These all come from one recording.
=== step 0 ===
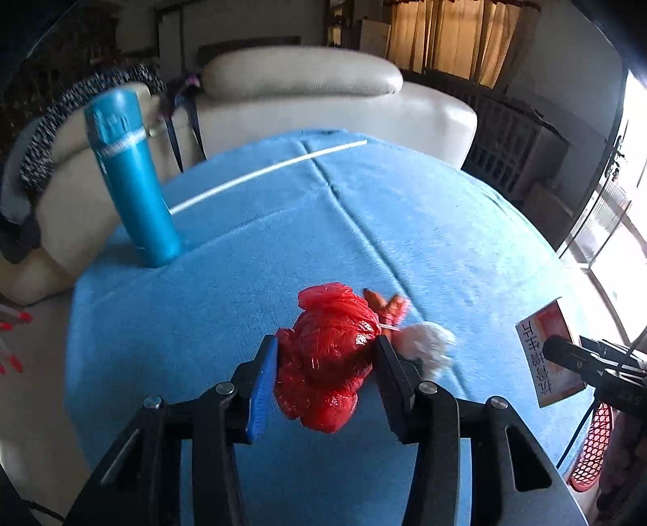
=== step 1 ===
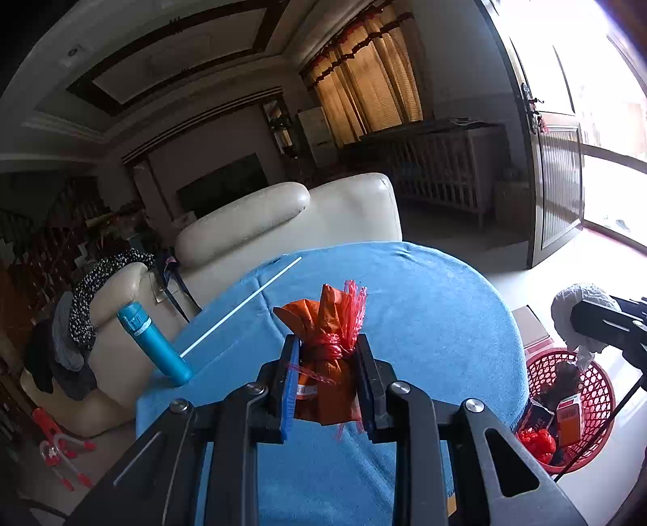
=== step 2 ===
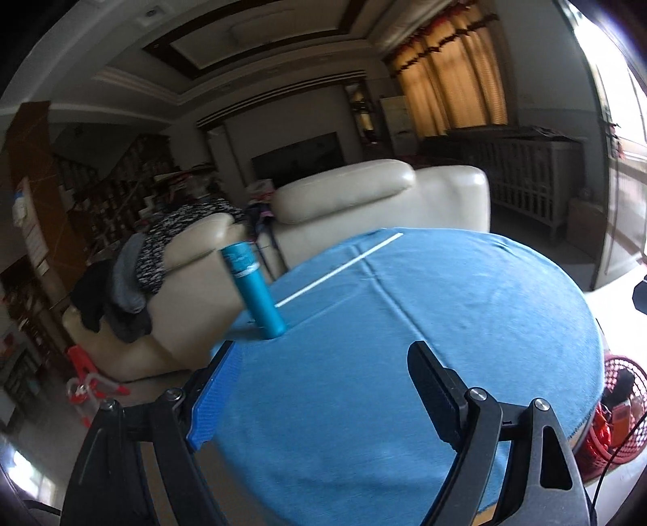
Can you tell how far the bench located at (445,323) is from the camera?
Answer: In this image, the depth of the bench located at (445,323) is roughly 0.422 m.
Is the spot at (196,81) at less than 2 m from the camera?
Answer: No
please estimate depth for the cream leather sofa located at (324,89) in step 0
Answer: The range from the camera to the cream leather sofa located at (324,89) in step 0 is 0.482 m.
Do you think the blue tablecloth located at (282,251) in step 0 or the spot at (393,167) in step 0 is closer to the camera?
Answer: Between the blue tablecloth located at (282,251) in step 0 and the spot at (393,167) in step 0, the one more in the foreground is the blue tablecloth located at (282,251) in step 0.
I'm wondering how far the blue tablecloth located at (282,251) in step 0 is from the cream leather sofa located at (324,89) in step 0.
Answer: In the real scene, the cream leather sofa located at (324,89) in step 0 and the blue tablecloth located at (282,251) in step 0 are separated by 0.469 m, point to point.
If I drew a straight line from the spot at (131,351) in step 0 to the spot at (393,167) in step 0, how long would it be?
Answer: Measured point to point, the spot at (131,351) in step 0 and the spot at (393,167) in step 0 are 0.565 m apart.
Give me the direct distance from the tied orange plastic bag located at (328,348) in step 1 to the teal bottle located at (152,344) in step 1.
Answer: The tied orange plastic bag located at (328,348) in step 1 and the teal bottle located at (152,344) in step 1 are 0.498 m apart.
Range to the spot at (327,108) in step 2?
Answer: The distance from the camera to the spot at (327,108) in step 2 is 3.983 m.
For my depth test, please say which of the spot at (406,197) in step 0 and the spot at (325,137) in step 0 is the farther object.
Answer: As for the spot at (406,197) in step 0 and the spot at (325,137) in step 0, the farther away is the spot at (325,137) in step 0.
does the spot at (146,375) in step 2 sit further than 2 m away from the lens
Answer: No
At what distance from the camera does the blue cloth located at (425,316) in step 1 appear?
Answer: The distance from the camera to the blue cloth located at (425,316) in step 1 comes out to 0.443 m.
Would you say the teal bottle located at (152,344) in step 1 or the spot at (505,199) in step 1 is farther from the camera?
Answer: Of the teal bottle located at (152,344) in step 1 and the spot at (505,199) in step 1, the more remote from the camera is the spot at (505,199) in step 1.
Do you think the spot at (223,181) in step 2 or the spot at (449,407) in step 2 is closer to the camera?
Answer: Looking at the spot at (223,181) in step 2 and the spot at (449,407) in step 2, what sits nearer the lens is the spot at (449,407) in step 2.
